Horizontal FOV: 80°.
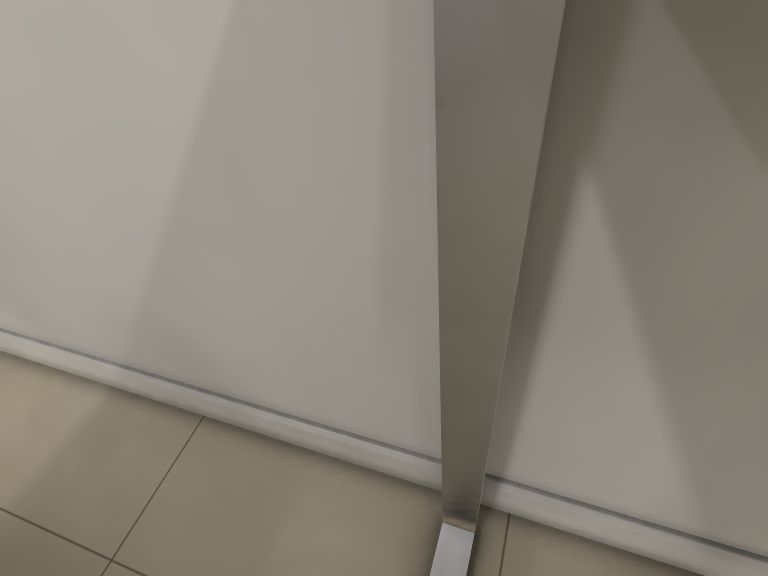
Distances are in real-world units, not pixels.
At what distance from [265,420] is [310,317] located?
36.5cm

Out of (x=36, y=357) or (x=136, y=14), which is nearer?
(x=136, y=14)

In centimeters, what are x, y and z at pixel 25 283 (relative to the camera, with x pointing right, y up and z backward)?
(-59.2, 0.7, -75.5)

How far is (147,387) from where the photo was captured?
0.904m

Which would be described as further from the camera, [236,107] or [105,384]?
[105,384]

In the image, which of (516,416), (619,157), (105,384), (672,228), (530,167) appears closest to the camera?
(530,167)

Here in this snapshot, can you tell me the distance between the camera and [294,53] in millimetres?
298

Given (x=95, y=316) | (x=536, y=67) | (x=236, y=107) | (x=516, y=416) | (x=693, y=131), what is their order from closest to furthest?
(x=536, y=67) → (x=693, y=131) → (x=236, y=107) → (x=516, y=416) → (x=95, y=316)

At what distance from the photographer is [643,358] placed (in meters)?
0.395

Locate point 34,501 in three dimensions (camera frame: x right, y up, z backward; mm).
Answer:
(-635, -388, -831)

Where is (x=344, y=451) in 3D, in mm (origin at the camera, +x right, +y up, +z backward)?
(-68, -282, -789)

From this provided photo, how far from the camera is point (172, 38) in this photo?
1.050 ft

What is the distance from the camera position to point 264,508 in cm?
78.2

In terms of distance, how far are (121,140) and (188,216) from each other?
0.089 m

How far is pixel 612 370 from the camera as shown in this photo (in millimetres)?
421

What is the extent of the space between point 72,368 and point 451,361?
95.9 centimetres

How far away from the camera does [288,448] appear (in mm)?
851

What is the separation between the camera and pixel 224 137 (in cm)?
37.1

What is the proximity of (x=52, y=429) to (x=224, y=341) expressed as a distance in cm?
55.9

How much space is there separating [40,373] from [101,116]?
886mm

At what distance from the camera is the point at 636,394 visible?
1.424ft

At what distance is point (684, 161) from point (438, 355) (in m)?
0.299

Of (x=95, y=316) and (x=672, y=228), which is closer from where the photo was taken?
(x=672, y=228)
